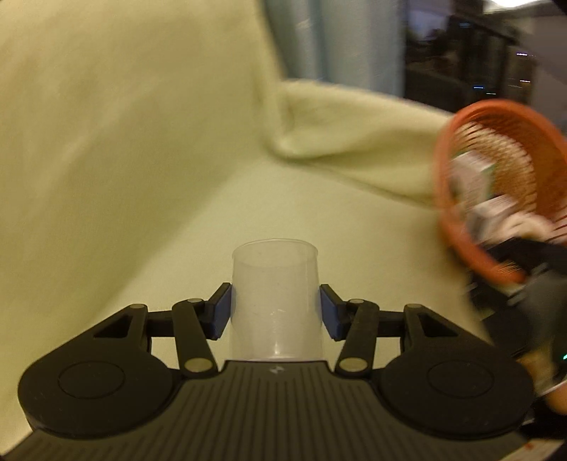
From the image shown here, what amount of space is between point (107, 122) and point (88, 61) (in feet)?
0.219

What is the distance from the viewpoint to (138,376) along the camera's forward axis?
4.8 centimetres

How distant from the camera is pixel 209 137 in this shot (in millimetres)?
375

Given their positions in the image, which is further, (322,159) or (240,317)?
(322,159)

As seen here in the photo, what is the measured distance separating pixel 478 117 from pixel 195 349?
32.8 centimetres

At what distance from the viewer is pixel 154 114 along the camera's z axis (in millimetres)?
262

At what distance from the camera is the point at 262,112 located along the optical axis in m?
0.438

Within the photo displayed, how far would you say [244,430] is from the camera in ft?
0.124

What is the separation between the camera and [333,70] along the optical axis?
408mm

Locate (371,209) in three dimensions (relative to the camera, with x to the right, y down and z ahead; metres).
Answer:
(0.148, -0.023, 0.406)

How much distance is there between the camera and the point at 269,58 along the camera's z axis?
40.0 centimetres

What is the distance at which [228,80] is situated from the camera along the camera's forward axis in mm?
362

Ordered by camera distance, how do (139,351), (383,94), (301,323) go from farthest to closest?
1. (383,94)
2. (301,323)
3. (139,351)

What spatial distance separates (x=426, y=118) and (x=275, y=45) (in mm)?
291

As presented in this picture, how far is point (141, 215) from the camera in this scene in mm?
292

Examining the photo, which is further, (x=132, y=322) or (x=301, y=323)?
(x=301, y=323)

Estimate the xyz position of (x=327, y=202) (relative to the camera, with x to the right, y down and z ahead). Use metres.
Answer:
(0.077, -0.034, 0.419)

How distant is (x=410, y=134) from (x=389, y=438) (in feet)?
1.389

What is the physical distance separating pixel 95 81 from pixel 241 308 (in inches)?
9.22

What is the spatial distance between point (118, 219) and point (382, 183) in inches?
15.79

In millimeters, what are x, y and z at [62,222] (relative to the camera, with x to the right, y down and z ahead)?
(-198, -1, 185)

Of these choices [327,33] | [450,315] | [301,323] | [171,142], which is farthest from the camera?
[327,33]

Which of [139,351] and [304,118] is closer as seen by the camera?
[139,351]
